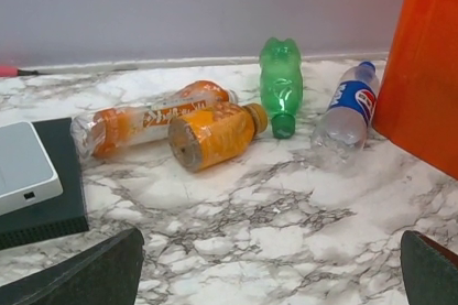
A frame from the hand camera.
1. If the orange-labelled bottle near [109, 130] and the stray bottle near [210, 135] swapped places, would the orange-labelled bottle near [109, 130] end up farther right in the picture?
Yes.
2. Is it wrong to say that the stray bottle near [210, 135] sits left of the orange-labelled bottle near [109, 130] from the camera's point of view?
Yes.
